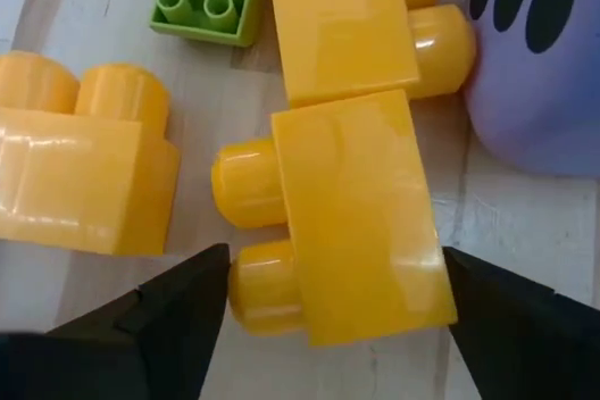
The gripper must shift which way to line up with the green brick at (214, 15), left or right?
The green brick at (214, 15)? left.
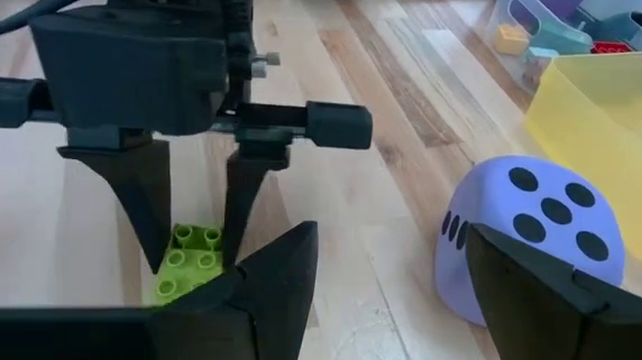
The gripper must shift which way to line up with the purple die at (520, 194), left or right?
The purple die at (520, 194)? right.
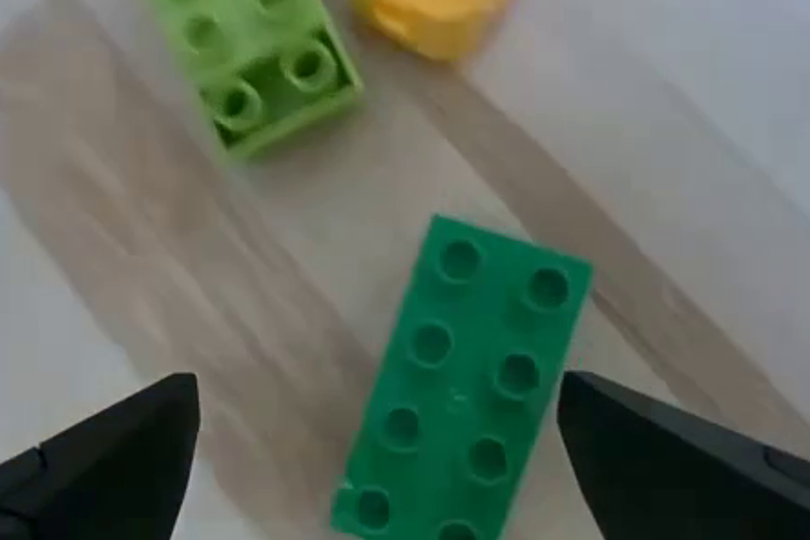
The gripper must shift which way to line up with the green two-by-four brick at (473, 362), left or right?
The green two-by-four brick at (473, 362)? right.
